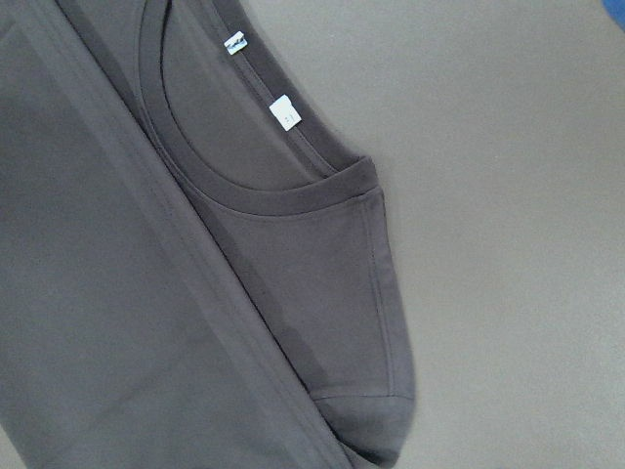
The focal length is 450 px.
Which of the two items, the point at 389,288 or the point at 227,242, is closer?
the point at 389,288

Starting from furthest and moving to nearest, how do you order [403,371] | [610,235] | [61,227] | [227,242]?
[61,227] → [227,242] → [403,371] → [610,235]

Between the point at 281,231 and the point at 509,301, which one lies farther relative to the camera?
the point at 281,231

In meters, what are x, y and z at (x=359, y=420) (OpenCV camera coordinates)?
(0.031, 0.125, 0.300)

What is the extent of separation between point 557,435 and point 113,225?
31.8 centimetres

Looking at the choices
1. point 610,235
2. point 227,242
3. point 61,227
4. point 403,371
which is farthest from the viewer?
point 61,227

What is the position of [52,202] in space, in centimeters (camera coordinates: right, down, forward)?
(-19.3, -2.2, 33.2)

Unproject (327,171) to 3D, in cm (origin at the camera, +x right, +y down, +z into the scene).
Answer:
(0.9, -3.8, 28.2)

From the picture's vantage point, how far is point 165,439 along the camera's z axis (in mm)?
331

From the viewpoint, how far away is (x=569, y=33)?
0.775 ft

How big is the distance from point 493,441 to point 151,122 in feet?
0.994

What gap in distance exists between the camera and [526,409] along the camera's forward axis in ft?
0.890

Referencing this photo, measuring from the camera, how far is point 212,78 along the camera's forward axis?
0.292 meters

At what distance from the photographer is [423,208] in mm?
270

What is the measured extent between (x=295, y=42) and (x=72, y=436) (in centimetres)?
33.6

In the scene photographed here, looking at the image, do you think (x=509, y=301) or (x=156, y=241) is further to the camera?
(x=156, y=241)

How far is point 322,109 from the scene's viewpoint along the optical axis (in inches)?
10.93

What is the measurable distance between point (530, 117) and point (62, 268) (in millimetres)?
335

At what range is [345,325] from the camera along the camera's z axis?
29.4 centimetres

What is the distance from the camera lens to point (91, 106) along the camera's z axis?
317 mm

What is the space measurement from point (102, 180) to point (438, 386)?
10.50 inches

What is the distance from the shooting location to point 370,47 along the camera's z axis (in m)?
0.265

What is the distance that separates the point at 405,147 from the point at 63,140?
24.3 cm
